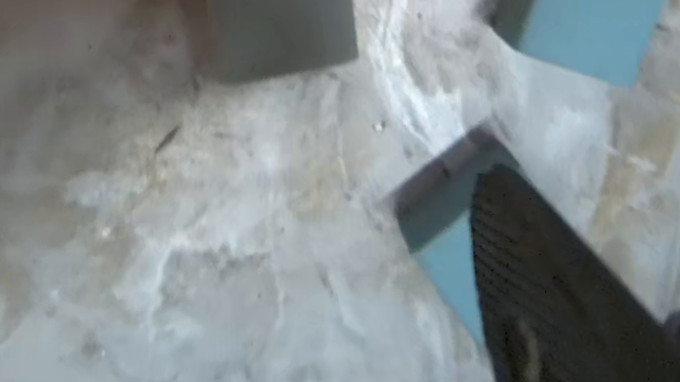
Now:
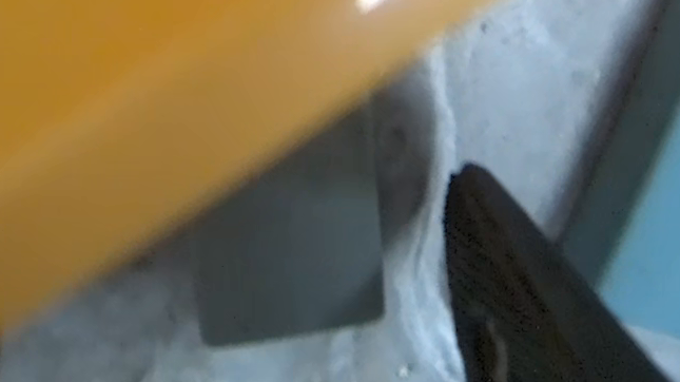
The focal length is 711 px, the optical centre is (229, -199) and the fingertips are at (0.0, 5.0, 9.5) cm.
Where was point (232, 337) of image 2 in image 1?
[241, 77]
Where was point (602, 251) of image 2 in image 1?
[523, 9]
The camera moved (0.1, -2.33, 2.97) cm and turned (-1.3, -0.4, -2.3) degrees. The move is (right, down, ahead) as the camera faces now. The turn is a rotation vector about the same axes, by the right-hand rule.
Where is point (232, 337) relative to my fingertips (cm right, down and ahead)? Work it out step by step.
Same point in image 1: (241, 77)
Lens distortion: small
Without the rotation = (241, 77) rotated by (1.3, 0.4, 2.3) degrees = (235, 59)
Parallax in y = 59 − 337 = -278 px
Pixels from centre = 59 − (-199) = 258 px
Depth = (focal length × move down − pixels from centre × move ahead) ÷ parallax = (711 × (-2.33) − 258 × 2.97) ÷ (-278) = (-1656.63 − 766.26) ÷ (-278) = -2422.89 ÷ (-278) = 8.7 cm
Right of the camera ≈ 0.0 cm
Down from the camera ≈ 6.2 cm
Offset = (right, down, depth) − fingertips = (0.0, 6.2, 8.7) − (0.0, 5.0, 9.5) = (0.0, 1.2, -0.8) cm
Between the fingers? yes
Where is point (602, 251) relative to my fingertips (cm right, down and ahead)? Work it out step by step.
Same point in image 1: (523, 9)
Lens distortion: small
Without the rotation = (523, 9) rotated by (1.3, 0.4, 2.3) degrees = (519, 4)
Parallax in y = 4 − 251 = -247 px
Pixels from centre = 4 − (-199) = 203 px
Depth = (focal length × move down − pixels from centre × move ahead) ÷ parallax = (711 × (-2.33) − 203 × 2.97) ÷ (-247) = (-1656.63 − 602.91) ÷ (-247) = -2259.54 ÷ (-247) = 9.1 cm
Right of the camera ≈ 4.8 cm
Down from the camera ≈ 5.4 cm
Offset = (right, down, depth) − fingertips = (4.8, 5.4, 9.1) − (0.0, 5.0, 9.5) = (4.8, 0.4, -0.4) cm
Between the fingers? maybe
